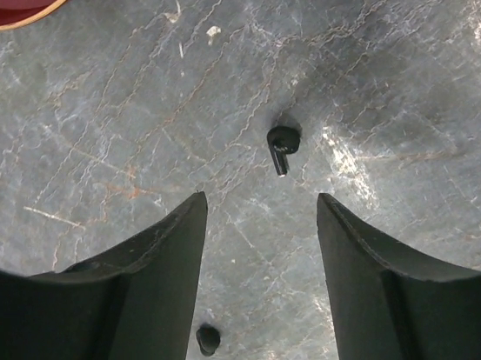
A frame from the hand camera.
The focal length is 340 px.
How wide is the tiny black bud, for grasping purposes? about 1.6 cm
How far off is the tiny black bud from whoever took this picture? about 18.0 cm
